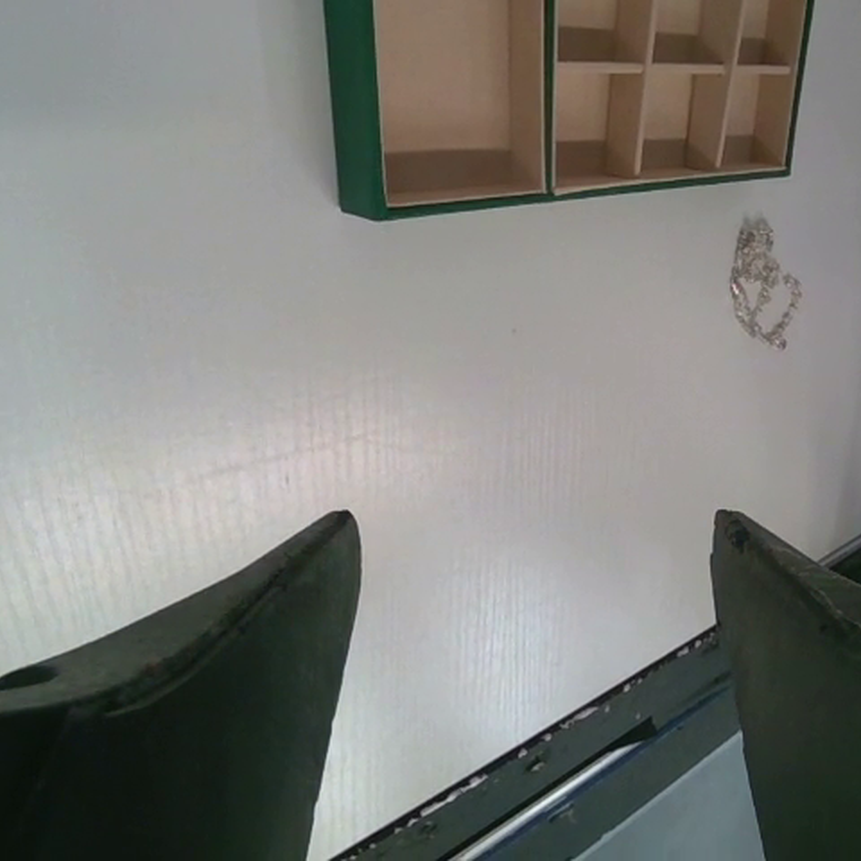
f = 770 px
Guess how far the tan compartmented tray @ (673, 67) is from the lens. Report lengths in centimetres. A rough figure will do. Answer in JSON.

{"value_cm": 29}

Camera view: the tan compartmented tray @ (673, 67) left or right of the gripper? Answer in JSON.

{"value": "right"}

